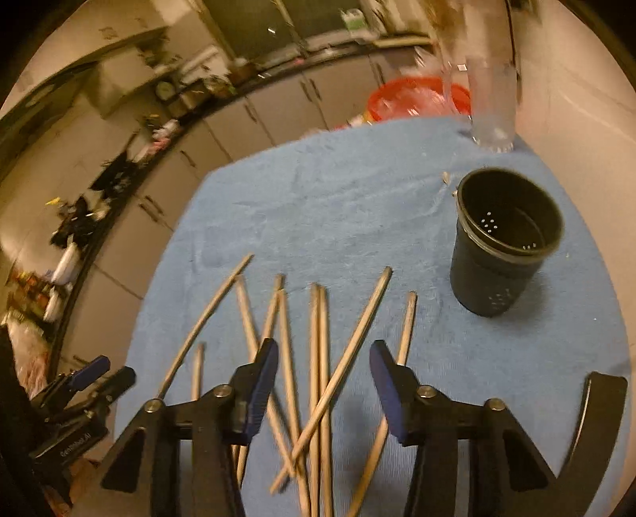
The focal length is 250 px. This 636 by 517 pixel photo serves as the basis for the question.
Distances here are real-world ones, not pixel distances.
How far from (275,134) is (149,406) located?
1616 mm

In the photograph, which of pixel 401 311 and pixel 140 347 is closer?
pixel 401 311

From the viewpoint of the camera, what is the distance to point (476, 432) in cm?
6.0

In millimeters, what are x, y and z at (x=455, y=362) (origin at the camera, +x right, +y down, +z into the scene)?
(111, 68, 172)

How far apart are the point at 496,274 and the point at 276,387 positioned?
20.6cm

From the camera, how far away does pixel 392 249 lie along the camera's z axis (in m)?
0.25

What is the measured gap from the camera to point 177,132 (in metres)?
1.07

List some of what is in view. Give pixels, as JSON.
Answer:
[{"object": "black perforated utensil cup", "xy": [503, 239]}]

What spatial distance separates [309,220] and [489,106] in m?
0.33

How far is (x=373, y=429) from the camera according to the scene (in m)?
0.17

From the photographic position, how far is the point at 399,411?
2.84 inches

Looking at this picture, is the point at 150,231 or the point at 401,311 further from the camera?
the point at 150,231

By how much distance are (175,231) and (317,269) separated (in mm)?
361

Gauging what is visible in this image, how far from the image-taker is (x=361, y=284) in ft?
0.79

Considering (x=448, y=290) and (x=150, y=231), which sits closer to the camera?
(x=448, y=290)

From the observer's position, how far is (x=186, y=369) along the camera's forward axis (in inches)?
10.05

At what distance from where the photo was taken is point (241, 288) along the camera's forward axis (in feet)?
0.93

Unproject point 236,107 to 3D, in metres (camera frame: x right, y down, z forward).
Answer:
(-0.521, -1.054, 1.147)
